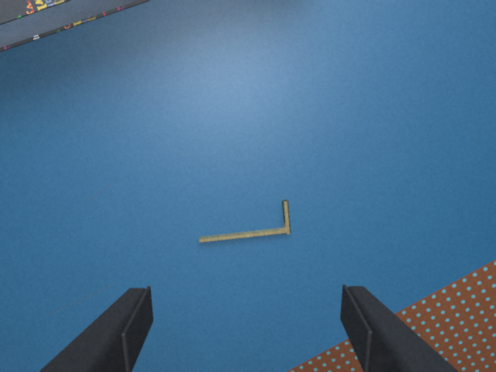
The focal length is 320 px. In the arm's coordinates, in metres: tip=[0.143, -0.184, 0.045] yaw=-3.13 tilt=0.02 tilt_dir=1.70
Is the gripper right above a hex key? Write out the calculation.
Hex key: at (256, 232)
Spot straight below the gripper: (246, 229)
Offset right in the picture ≈ 0.006 m
Offset up in the picture ≈ 0.000 m
Picture right, in the arm's axes = (cos(yaw), sin(yaw)) = (cos(-3.13), sin(-3.13)) = (-1.000, -0.012)
Picture up, in the arm's axes = (-sin(yaw), cos(yaw)) = (0.012, -1.000)
Move = offset right × picture right + offset up × picture up = 0.006 × (-1.000, -0.012) + 0.000 × (0.012, -1.000) = (-0.006, 0.000) m
Target = tip + move = (0.143, -0.184) + (-0.006, 0.000) = (0.137, -0.184) m
Distance to move = √((-0.006)² + 0.000²) = 0.006 m
Lined up (within 0.02 m)? 0.006 < 0.02, so yes
